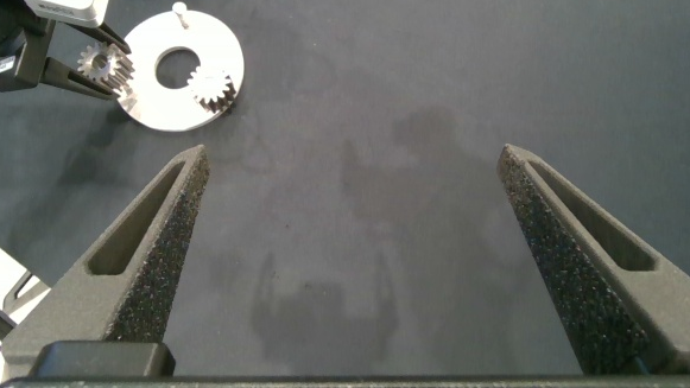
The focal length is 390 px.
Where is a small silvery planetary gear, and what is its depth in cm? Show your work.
Position in the image: (105, 62)
Edges: (99, 82), (115, 45)
Size in pixels = sqrt((115 - 99)**2 + (82 - 45)**2) = 40 px
Real size ~ 3.7 cm
Depth = focal length * real size / size in pixels = 390 * 3.7 / 40 = 36.1 cm
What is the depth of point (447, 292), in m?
0.355
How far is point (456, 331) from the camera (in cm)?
34.7
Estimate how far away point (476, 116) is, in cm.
39.4
